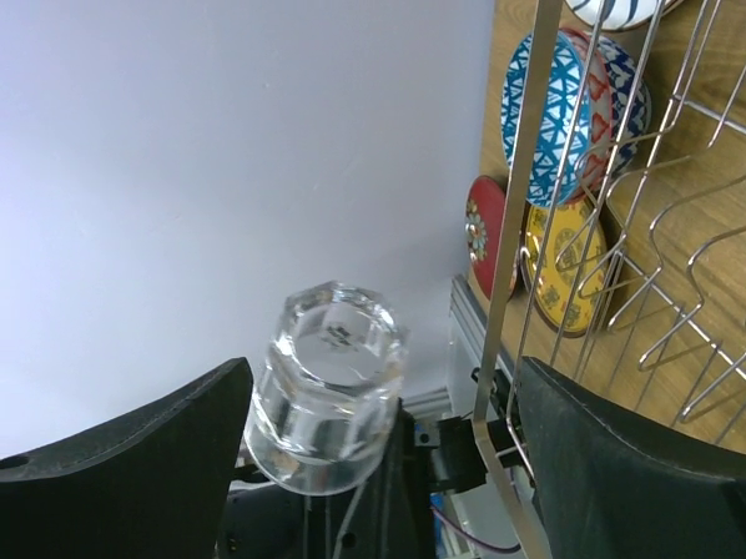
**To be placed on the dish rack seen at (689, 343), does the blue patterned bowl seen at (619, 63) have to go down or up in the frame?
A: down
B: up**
A

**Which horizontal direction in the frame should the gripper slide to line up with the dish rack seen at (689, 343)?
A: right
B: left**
A

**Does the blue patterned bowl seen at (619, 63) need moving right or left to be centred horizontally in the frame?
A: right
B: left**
B

